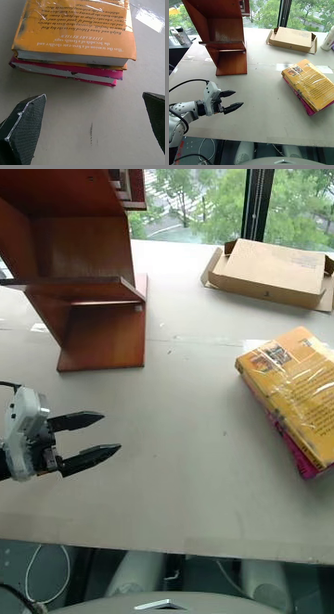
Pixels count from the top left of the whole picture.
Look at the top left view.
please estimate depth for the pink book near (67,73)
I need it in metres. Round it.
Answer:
0.18
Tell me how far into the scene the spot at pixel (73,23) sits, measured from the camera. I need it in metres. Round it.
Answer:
0.16
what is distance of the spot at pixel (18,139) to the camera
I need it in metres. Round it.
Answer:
0.06
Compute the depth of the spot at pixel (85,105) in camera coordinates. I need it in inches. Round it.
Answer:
7
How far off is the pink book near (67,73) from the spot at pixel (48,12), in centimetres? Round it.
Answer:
8
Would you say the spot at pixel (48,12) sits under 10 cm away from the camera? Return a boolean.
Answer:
False
